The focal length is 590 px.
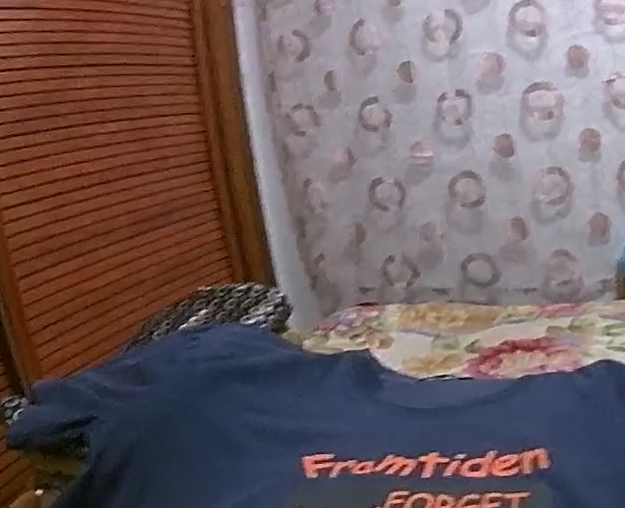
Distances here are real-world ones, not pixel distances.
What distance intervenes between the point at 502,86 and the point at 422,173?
0.454 m

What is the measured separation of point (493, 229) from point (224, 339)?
174.9 cm

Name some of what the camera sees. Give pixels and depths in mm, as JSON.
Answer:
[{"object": "floral quilt", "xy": [566, 348], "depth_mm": 1228}]

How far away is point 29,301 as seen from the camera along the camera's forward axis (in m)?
1.015

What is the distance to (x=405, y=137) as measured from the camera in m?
2.283

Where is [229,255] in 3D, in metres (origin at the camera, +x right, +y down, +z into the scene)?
(-0.215, 0.001, 1.556)

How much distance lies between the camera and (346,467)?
45.4 centimetres

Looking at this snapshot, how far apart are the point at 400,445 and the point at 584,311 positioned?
1.123 m

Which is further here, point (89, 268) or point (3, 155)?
point (89, 268)

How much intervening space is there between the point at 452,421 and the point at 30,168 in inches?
35.80

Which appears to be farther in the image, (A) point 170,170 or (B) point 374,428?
(A) point 170,170

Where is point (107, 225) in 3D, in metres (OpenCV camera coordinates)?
(-0.429, -0.071, 1.207)

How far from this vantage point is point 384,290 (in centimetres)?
246.8

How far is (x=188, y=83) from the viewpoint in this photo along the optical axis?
144.9 cm

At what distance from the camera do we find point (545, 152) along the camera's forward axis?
204.4cm

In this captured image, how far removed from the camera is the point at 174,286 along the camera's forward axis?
1373 mm

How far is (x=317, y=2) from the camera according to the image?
233.1 cm

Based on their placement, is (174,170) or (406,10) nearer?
(174,170)
